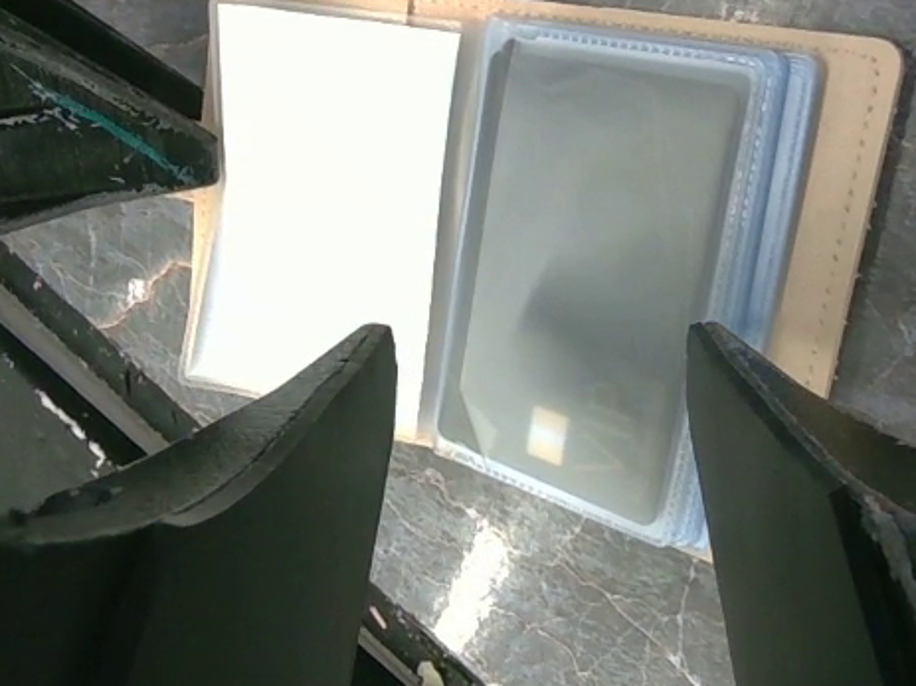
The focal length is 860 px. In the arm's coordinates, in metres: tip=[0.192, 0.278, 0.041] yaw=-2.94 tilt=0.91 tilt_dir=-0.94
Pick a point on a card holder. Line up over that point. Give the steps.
Card holder: at (857, 202)
Where the gripper would land: (587, 323)
Gap right in the picture ≈ 0.048 m
Gap up in the picture ≈ 0.024 m
Picture right, in the arm's axes = (cos(yaw), sin(yaw)) = (cos(-2.94), sin(-2.94)) = (-0.980, -0.200)
Picture up, in the arm's axes = (-sin(yaw), cos(yaw)) = (0.200, -0.980)
Move = gap right × picture right + gap up × picture up = 0.048 × (-0.980, -0.200) + 0.024 × (0.200, -0.980) = (-0.042, -0.033) m
Goal = tip + move = (0.192, 0.278) + (-0.042, -0.033) = (0.150, 0.245) m
Length of the move = √((-0.042)² + (-0.033)²) = 0.053 m
Lined up already (within 0.02 m)? 0.053 ≥ 0.02, so no
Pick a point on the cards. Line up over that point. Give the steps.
Cards: at (604, 220)
Where the gripper would land: (587, 323)
Gap right in the picture ≈ 0.004 m
Gap up in the picture ≈ 0.020 m
Picture right, in the arm's axes = (cos(yaw), sin(yaw)) = (cos(-2.94), sin(-2.94)) = (-0.980, -0.200)
Picture up, in the arm's axes = (-sin(yaw), cos(yaw)) = (0.200, -0.980)
Move = gap right × picture right + gap up × picture up = 0.004 × (-0.980, -0.200) + 0.020 × (0.200, -0.980) = (0.000, -0.020) m
Goal = tip + move = (0.192, 0.278) + (0.000, -0.020) = (0.192, 0.258) m
Length of the move = √(0.000² + (-0.020)²) = 0.02000 m
Lined up already (within 0.02 m)? 0.02000 ≥ 0.02, so no
